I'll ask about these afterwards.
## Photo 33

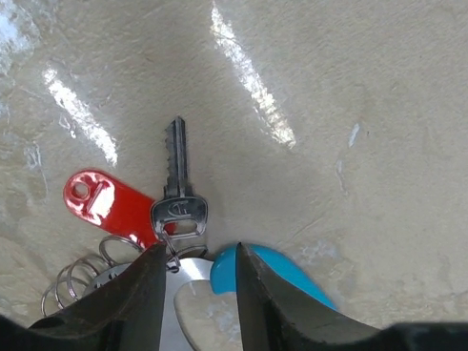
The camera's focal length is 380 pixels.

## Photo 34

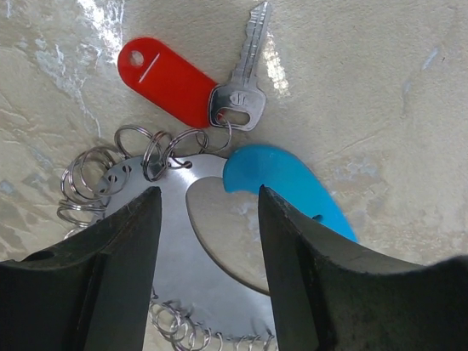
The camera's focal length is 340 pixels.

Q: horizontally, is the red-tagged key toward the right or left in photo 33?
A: left
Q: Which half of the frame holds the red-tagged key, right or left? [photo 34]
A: left
